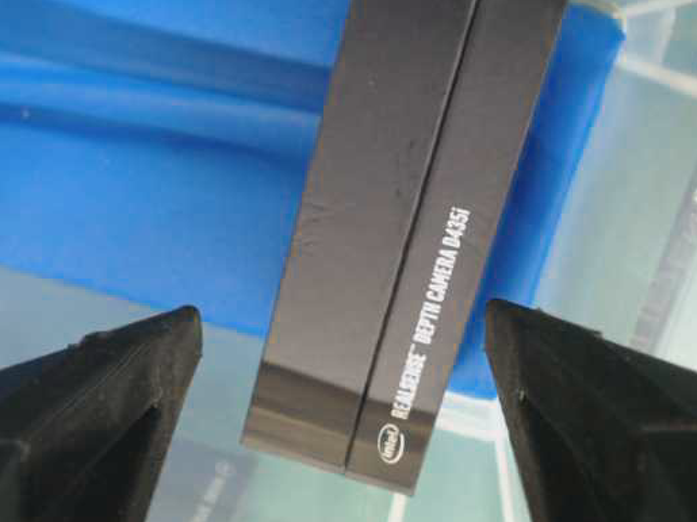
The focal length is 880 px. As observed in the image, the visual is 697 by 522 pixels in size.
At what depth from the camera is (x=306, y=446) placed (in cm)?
25.0

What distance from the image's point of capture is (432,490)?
0.332 metres

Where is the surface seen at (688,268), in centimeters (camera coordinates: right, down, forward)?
(6.9, 0.2, 18.0)

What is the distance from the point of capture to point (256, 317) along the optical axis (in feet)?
1.115

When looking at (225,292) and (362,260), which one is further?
(225,292)

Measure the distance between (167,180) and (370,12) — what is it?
5.28 inches

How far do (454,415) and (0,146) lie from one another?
0.208 metres

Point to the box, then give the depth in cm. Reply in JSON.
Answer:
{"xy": [413, 210], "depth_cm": 23.2}

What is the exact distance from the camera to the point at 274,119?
32.1 cm

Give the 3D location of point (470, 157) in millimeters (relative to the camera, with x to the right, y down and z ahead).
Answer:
(31, -27, 228)

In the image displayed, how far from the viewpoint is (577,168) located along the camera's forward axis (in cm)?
30.4

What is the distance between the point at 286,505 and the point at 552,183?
185mm

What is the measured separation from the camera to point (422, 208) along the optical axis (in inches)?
9.13

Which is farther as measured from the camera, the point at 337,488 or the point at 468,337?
the point at 337,488

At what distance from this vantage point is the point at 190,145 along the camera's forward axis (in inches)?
12.88

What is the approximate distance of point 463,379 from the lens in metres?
0.330

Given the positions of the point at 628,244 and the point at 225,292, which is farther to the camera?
the point at 225,292

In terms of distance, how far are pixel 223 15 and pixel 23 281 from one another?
0.148 m
